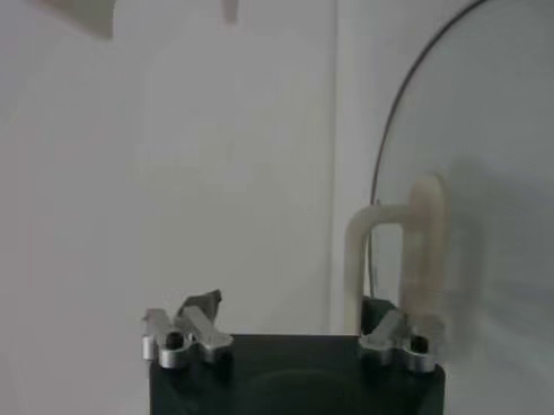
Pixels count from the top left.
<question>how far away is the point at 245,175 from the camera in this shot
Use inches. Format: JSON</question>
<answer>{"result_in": 18.8}</answer>
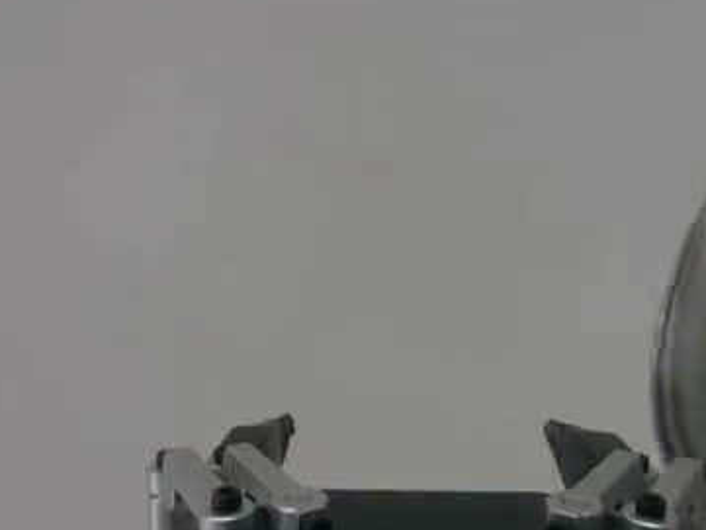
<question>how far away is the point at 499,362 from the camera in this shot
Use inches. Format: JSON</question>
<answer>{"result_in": 21.9}</answer>
